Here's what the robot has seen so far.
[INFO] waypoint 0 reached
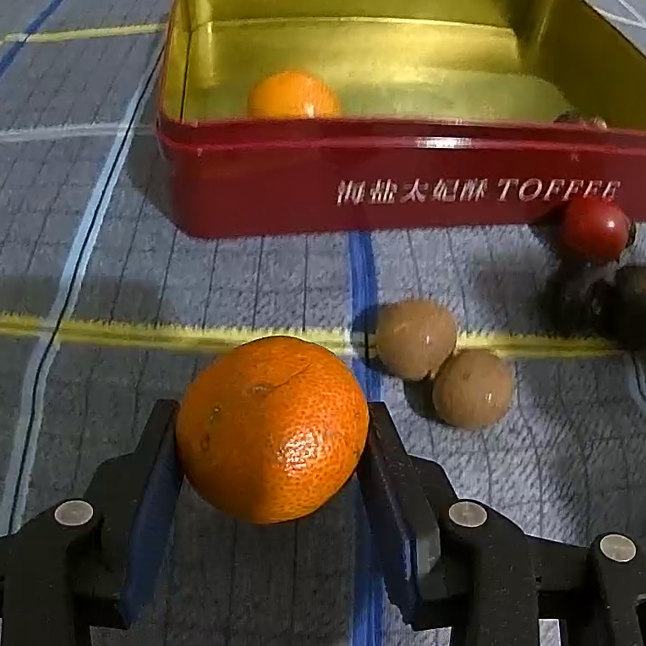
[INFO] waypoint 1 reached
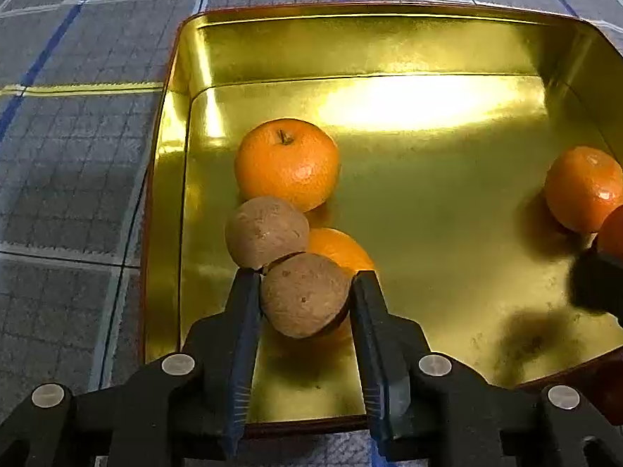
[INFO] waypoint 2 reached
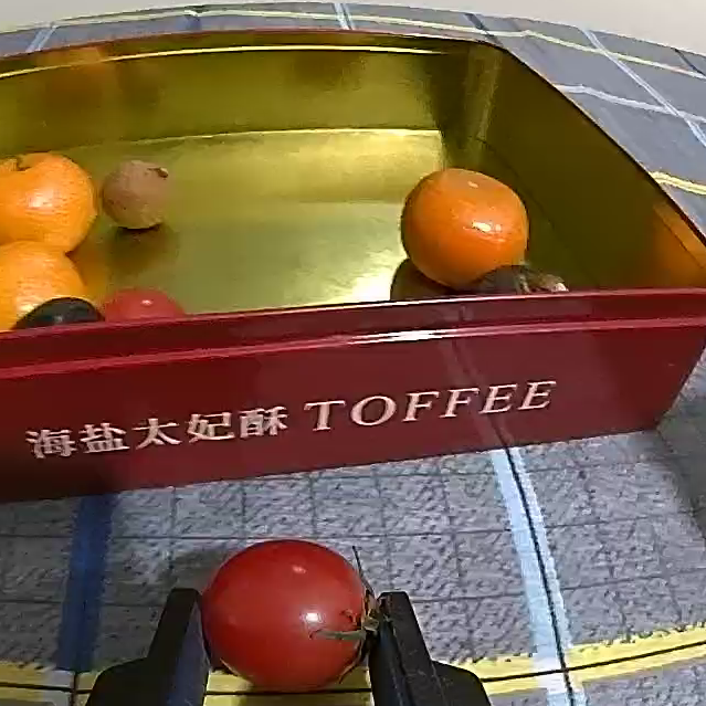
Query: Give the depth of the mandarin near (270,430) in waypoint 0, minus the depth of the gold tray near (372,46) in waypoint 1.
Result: -0.128 m
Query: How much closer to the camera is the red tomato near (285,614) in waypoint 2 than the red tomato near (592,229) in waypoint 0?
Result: 0.062 m
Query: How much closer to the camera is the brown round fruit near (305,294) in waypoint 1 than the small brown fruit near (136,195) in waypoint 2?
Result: 0.105 m
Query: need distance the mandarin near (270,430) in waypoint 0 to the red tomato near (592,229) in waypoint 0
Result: 0.152 m
